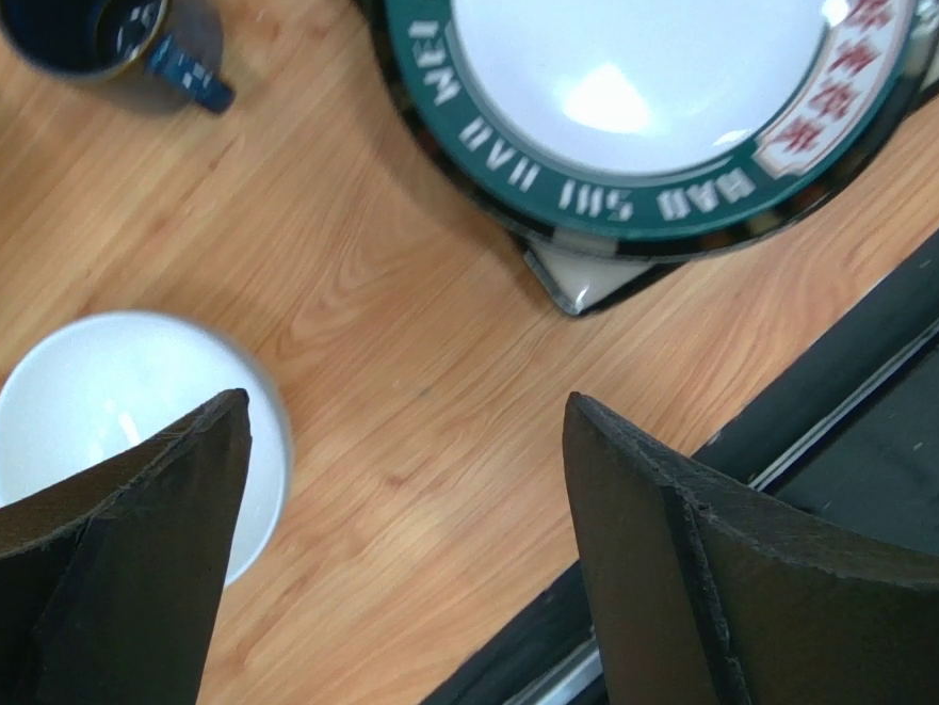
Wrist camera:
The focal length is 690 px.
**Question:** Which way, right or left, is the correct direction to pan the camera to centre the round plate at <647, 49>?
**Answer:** Right.

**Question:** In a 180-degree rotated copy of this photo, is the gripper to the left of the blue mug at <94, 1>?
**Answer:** Yes.

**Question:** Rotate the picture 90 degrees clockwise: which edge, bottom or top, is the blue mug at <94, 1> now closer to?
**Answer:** Top.

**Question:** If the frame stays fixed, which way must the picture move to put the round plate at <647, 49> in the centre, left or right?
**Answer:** Left.

